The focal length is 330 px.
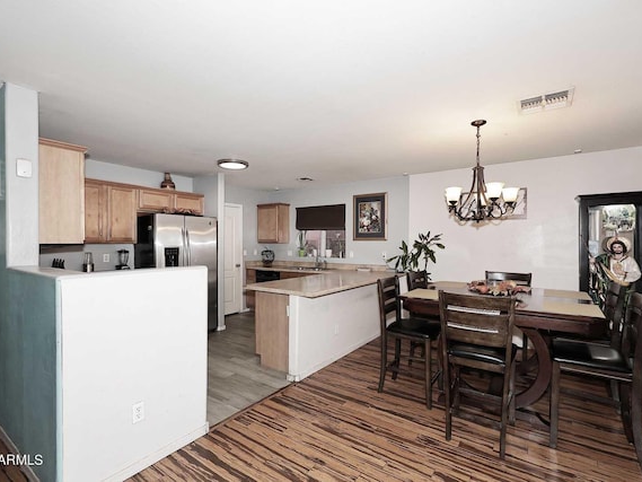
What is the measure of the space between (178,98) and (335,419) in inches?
109

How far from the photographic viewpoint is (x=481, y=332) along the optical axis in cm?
217

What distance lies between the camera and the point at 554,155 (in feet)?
13.3

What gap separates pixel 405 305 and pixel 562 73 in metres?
2.06

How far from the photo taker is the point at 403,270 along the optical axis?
516 centimetres

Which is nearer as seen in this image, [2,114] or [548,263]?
[2,114]

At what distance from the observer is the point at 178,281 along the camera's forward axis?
7.20 ft

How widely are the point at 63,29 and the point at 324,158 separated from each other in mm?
2924

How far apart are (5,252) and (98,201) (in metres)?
2.09

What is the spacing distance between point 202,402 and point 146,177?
12.7 ft

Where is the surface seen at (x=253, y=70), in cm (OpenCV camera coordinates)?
(-42, -107, 205)

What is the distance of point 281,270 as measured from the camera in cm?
610

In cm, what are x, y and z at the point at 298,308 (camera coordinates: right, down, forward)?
(-23, 68, 329)

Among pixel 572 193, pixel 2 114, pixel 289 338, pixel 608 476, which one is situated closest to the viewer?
pixel 608 476

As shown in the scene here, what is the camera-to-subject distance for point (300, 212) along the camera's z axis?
667 centimetres

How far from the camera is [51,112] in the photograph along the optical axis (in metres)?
2.75

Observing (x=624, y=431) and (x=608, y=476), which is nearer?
(x=608, y=476)

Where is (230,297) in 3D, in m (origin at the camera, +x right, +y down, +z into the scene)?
(-1.70, 1.06, 6.14)

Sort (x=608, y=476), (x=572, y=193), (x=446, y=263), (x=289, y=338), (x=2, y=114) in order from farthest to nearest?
(x=446, y=263) → (x=572, y=193) → (x=289, y=338) → (x=2, y=114) → (x=608, y=476)

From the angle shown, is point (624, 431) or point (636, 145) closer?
point (624, 431)

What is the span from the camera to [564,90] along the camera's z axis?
89.7 inches

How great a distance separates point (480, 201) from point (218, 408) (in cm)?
295

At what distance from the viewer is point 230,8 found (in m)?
1.50
